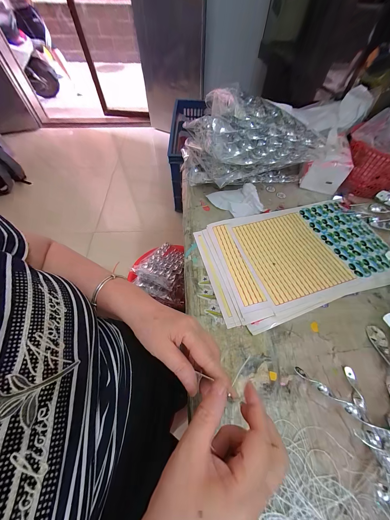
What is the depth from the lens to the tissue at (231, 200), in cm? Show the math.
Edges: (210, 202), (256, 189)
Actual size parallel to the image plane ~ 12.0 cm
Size in the image = sqrt((256 - 210)**2 + (202 - 189)**2) = 48 px
Focal length ~ 190 px
Depth = focal length * actual size / size in the image = 190 * 12.0 / 48 = 47.5 cm
